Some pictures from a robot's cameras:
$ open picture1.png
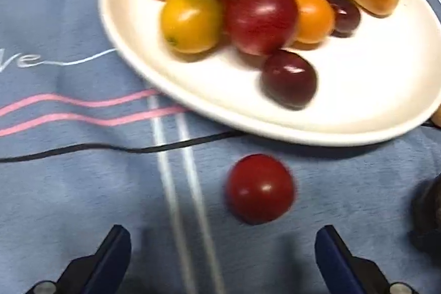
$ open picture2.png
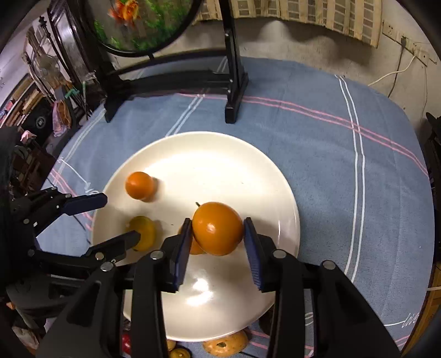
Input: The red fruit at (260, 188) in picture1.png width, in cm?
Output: About 3.3 centimeters, judging by the image.
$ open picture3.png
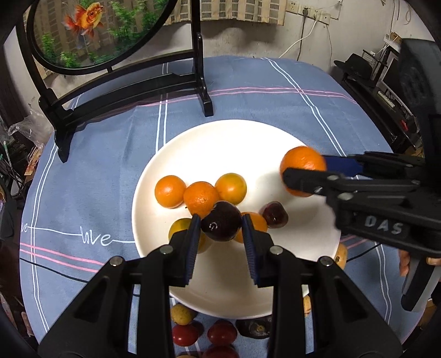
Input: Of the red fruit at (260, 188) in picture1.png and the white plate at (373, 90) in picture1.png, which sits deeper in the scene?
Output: The white plate is further away.
